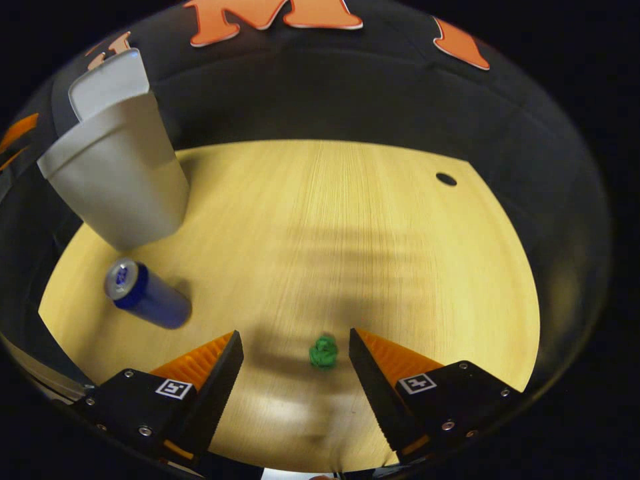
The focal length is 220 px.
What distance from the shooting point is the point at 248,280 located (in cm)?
23.4

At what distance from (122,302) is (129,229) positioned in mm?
191

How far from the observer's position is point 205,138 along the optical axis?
1.523ft

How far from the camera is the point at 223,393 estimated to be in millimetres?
80

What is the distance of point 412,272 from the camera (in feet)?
0.804

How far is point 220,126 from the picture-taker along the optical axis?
434mm

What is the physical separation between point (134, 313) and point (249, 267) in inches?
5.80

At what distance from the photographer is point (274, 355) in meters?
0.181

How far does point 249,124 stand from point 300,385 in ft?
1.879

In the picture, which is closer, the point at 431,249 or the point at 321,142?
the point at 431,249

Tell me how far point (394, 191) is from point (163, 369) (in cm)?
38.6

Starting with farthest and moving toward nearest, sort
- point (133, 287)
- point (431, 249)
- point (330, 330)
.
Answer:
1. point (431, 249)
2. point (330, 330)
3. point (133, 287)

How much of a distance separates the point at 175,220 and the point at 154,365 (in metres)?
0.244

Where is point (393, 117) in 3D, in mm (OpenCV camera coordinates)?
(174, -303, 380)

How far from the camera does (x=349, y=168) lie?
1.265 feet

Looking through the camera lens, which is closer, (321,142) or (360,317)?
(360,317)

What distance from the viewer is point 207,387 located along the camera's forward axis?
0.067 metres

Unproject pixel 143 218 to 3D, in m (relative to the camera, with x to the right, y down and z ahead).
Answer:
(-0.253, -0.039, 0.232)

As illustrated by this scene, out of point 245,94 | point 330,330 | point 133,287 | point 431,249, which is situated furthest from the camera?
point 245,94

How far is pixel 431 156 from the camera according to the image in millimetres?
444

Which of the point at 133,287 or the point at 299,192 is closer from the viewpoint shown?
the point at 133,287

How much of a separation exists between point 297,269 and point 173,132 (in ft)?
1.901

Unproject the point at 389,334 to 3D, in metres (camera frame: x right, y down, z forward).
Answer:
(0.077, 0.110, 0.197)
